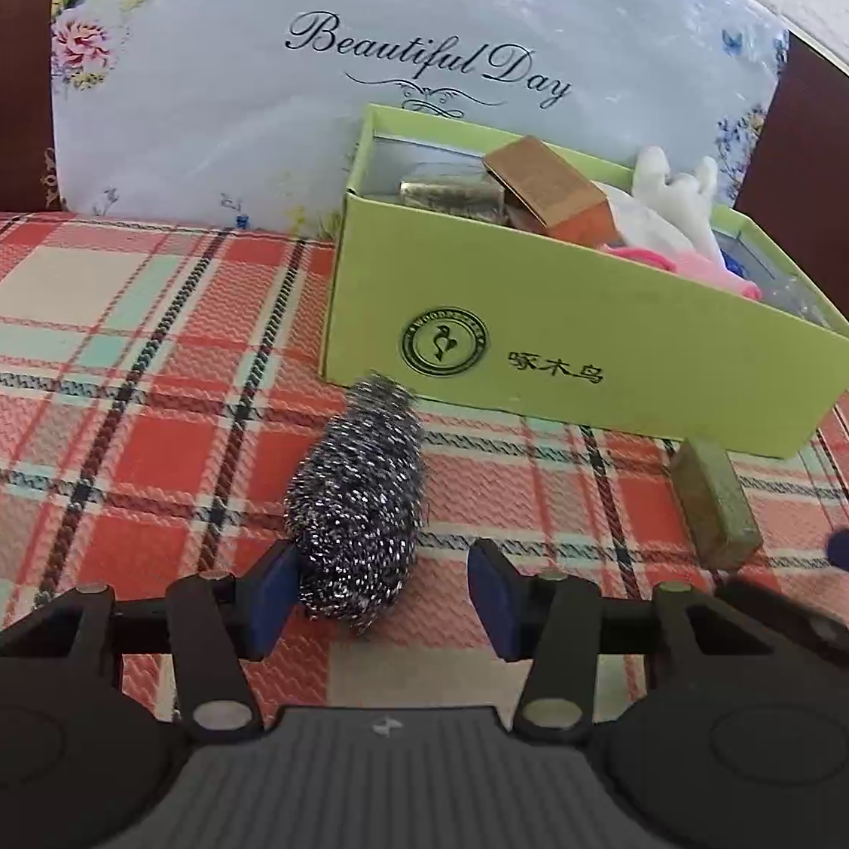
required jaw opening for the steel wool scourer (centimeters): 4
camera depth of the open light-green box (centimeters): 23
